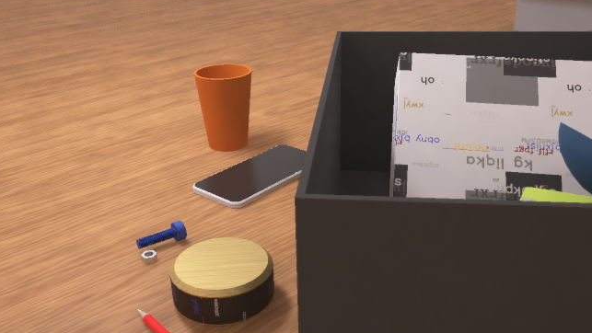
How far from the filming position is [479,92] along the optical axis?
515 mm

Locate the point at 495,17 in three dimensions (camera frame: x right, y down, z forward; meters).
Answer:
(0.520, -0.387, 1.574)

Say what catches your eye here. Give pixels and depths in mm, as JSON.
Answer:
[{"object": "phone", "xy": [253, 177], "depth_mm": 708}, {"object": "can", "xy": [222, 281], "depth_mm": 472}]

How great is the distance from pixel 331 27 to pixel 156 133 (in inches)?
30.62

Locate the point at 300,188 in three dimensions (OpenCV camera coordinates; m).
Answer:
(0.002, 0.011, 0.316)

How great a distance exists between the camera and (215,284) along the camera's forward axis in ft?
1.54

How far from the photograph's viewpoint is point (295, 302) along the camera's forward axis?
504 millimetres

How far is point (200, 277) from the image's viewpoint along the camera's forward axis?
47.9 cm

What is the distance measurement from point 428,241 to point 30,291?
377 millimetres

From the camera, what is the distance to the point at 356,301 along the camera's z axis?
0.33 metres

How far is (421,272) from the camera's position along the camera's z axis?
31.6 centimetres

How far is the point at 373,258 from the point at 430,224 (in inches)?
1.38

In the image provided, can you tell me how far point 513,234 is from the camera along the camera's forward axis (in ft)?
0.99

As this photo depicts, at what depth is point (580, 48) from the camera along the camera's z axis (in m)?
0.64
